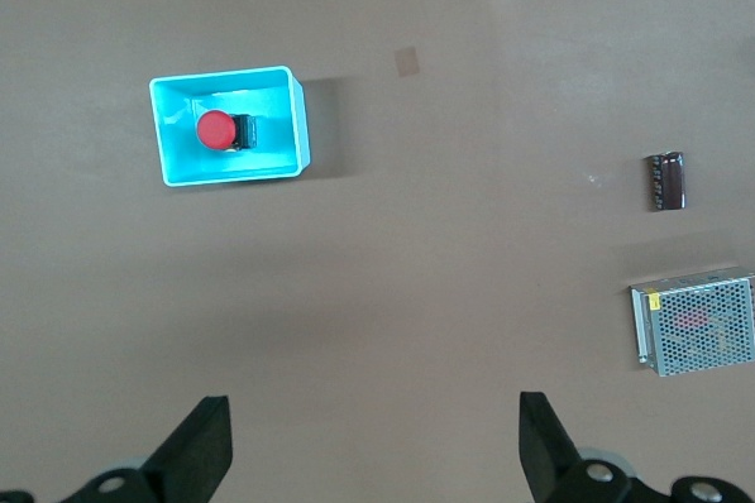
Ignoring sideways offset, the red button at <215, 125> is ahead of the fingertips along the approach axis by 326mm.
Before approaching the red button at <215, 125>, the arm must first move 179mm to the left and 127mm up.
